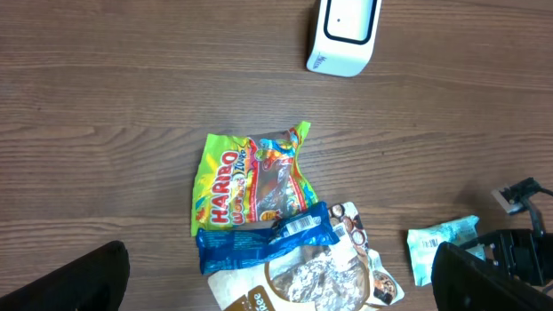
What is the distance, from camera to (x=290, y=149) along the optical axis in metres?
0.389

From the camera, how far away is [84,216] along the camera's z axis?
374 mm

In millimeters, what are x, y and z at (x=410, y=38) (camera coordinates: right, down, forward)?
(238, -208, 511)

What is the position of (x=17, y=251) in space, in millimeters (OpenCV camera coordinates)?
(-321, 120, 354)

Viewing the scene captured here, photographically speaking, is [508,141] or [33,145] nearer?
[33,145]

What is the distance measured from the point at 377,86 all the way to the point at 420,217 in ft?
0.738

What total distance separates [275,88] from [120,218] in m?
0.286

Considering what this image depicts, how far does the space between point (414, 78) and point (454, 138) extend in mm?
124

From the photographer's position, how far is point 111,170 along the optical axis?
1.274 feet

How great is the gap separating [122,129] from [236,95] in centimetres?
16.6

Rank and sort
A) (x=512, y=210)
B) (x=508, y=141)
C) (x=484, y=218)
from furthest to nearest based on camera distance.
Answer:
(x=508, y=141), (x=484, y=218), (x=512, y=210)

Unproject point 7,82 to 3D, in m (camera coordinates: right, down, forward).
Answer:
(-0.358, -0.098, 0.381)

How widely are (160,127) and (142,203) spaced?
10.7 cm

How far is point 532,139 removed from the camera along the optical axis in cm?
52.7

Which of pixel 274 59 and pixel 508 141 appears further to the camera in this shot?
pixel 508 141

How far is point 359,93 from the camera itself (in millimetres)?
475

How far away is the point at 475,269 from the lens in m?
0.074

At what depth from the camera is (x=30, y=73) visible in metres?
0.388

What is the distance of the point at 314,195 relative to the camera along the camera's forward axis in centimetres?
41.5

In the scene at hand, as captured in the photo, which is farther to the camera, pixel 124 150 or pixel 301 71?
pixel 301 71

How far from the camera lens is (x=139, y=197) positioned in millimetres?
390

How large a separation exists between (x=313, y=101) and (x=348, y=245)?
0.222 metres

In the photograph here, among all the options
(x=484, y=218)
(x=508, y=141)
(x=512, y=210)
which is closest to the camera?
(x=512, y=210)
